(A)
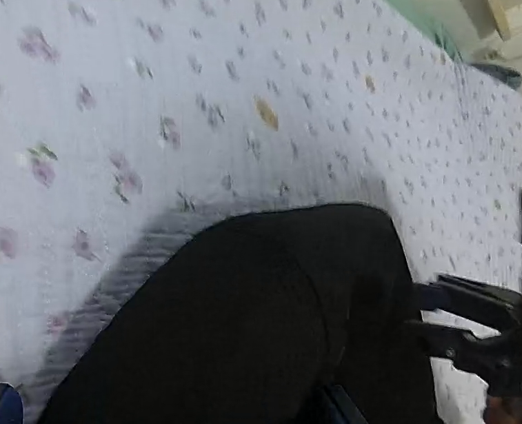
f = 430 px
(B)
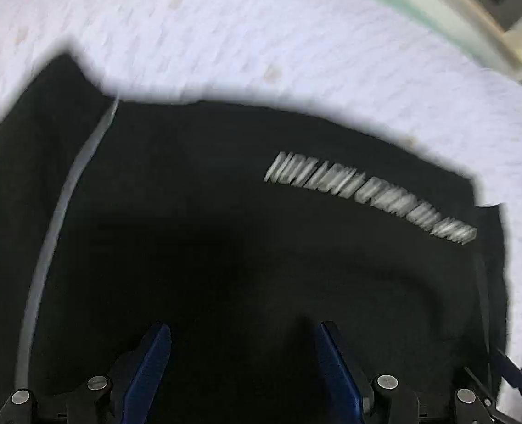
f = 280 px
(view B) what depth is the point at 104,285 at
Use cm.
13.4
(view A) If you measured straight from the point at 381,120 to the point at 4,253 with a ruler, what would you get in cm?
36.1
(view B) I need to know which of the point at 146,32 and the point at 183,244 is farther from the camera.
point at 146,32
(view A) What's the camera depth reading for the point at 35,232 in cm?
12.0
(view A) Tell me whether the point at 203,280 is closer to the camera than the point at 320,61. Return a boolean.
true
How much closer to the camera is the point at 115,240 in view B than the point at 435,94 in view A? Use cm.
40.8
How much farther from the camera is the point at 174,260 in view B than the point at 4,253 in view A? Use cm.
3.9
